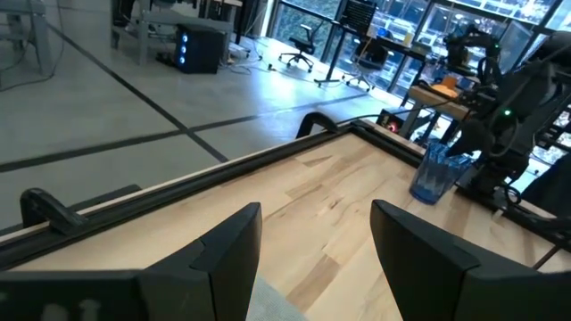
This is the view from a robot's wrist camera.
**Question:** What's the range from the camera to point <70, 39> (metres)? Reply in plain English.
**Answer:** The depth is 3.10 m.

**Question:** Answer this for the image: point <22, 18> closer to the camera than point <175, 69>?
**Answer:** yes

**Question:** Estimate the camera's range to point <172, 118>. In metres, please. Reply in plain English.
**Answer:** Looks like 2.31 m.

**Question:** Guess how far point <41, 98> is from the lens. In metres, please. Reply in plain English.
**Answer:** It's 2.04 m away.

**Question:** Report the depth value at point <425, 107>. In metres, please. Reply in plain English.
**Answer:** 1.97 m or so.

